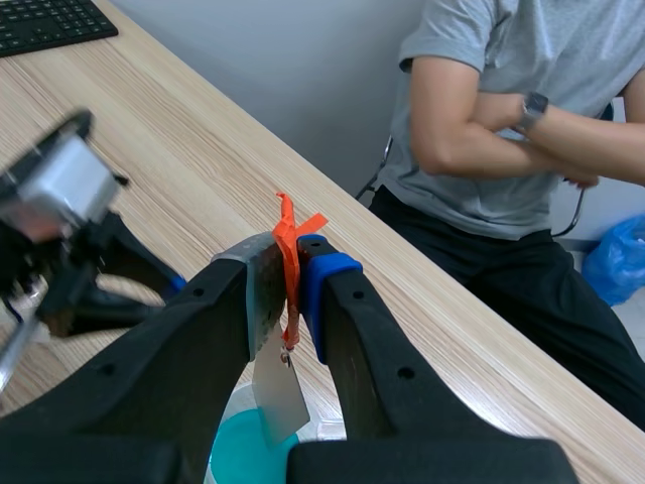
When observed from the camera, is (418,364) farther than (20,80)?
No

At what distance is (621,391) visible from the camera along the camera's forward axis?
63.8 centimetres

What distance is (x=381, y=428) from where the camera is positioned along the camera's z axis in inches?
2.42

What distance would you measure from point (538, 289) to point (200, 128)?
677 mm

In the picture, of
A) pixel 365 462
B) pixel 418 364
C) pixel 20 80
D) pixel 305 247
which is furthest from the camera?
pixel 20 80

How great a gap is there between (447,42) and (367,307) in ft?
2.099

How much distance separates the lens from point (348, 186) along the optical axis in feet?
4.014

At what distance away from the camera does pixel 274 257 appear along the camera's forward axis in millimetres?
115

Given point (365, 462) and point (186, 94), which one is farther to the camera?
point (186, 94)

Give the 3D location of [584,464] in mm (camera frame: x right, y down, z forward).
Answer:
(285, 250, 434)

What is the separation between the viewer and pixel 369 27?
0.840 meters

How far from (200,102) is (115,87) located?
12.5 centimetres

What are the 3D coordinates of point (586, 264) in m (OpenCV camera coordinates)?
(1.147, 0.110, 1.740)

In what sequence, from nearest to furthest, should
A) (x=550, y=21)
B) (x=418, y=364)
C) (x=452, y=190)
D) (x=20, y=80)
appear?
(x=418, y=364) < (x=20, y=80) < (x=550, y=21) < (x=452, y=190)

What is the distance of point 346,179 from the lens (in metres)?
1.202

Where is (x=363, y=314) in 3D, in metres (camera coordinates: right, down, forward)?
(0.007, 0.015, 0.082)

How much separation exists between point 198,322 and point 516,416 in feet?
1.564

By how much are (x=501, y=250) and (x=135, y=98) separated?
72.9cm

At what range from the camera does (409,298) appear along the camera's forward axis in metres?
0.504

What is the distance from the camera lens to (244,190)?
1.772 feet

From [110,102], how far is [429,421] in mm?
656

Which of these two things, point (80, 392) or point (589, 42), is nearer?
point (80, 392)

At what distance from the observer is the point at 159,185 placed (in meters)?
0.510
